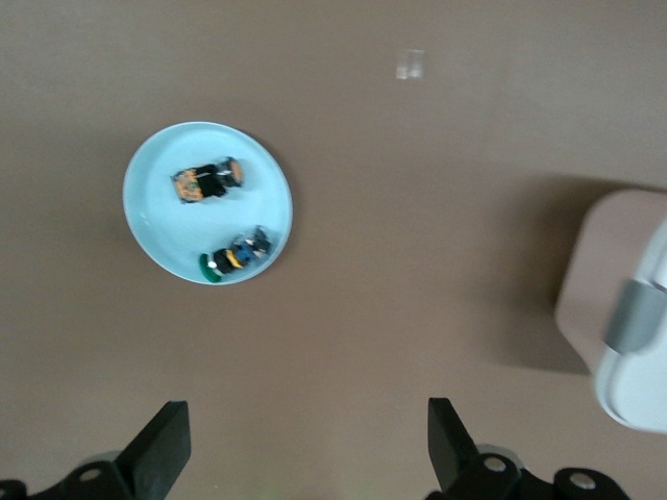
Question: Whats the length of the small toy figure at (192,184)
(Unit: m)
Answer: 0.072

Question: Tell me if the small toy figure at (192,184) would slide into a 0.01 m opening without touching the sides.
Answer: No.

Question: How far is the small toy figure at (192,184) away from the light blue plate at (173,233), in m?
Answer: 0.078

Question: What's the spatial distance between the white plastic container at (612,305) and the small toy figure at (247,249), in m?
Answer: 0.362

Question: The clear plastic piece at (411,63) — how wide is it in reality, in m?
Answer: 0.027

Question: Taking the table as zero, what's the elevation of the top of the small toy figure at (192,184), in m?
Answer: 0.031

